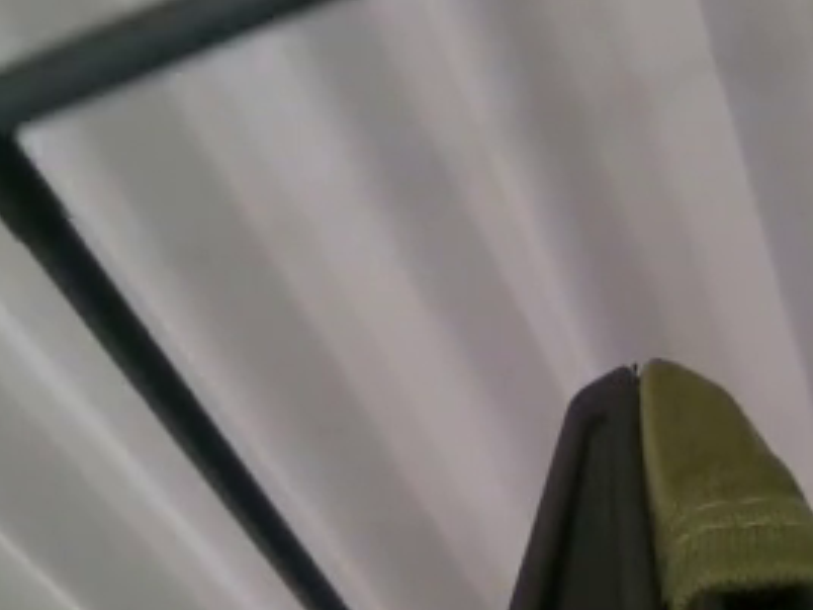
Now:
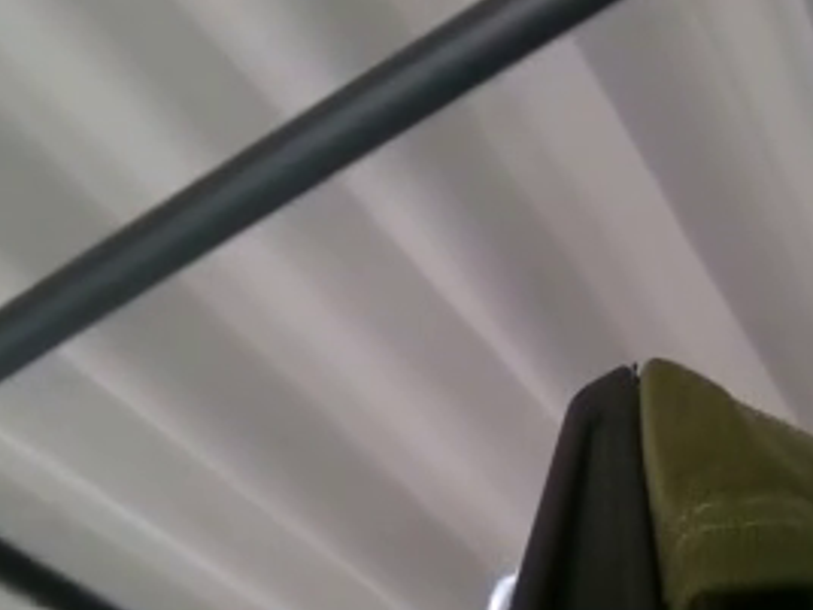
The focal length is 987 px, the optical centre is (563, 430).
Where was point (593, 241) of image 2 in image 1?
[675, 267]
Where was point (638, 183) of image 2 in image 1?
[732, 215]
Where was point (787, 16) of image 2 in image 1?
out of view
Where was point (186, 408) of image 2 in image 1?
[238, 357]
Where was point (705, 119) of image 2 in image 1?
[809, 164]
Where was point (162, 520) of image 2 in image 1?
[182, 475]
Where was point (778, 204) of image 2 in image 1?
out of view
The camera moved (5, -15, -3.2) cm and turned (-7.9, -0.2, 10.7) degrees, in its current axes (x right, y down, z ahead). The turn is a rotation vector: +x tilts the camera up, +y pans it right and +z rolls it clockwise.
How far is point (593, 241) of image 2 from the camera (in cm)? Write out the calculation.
In image 1: (675, 267)
Lens distortion: small
With the camera's turn undone = (675, 267) rotated by (7.9, 0.2, -10.7) degrees = (636, 104)
Parallax in y = 104 - 241 = -137 px
Pixels from centre = 104 - 430 = -326 px
Depth = (focal length * move down - pixels from centre * move ahead) / parallax = (987 * (-15) - (-326) * (-3.2)) / (-137) = (-14805 - 1043.2) / (-137) = -15848.2 / (-137) = 115.7 cm
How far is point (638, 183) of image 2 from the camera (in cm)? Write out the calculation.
In image 1: (732, 215)
Lens distortion: small
With the camera's turn undone = (732, 215) rotated by (7.9, 0.2, -10.7) degrees = (685, 38)
Parallax in y = 38 - 183 = -145 px
Pixels from centre = 38 - 430 = -392 px
Depth = (focal length * move down - pixels from centre * move ahead) / parallax = (987 * (-15) - (-392) * (-3.2)) / (-145) = (-14805 - 1254.4) / (-145) = -16059.4 / (-145) = 110.8 cm
